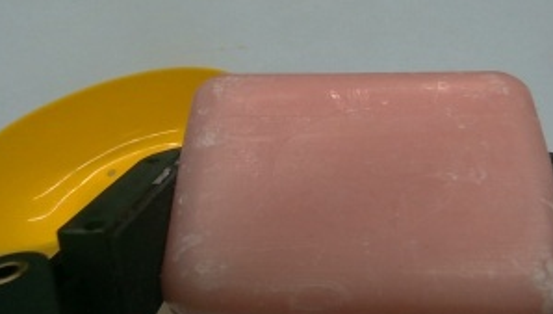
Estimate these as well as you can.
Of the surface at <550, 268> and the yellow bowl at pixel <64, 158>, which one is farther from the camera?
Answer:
the yellow bowl at pixel <64, 158>
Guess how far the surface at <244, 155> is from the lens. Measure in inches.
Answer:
3 in
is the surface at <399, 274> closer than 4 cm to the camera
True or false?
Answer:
false
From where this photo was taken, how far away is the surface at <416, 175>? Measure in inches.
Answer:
3 in
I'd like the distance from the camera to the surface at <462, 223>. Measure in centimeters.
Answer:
7 cm
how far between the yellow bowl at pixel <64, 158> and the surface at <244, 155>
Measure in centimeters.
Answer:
15 cm
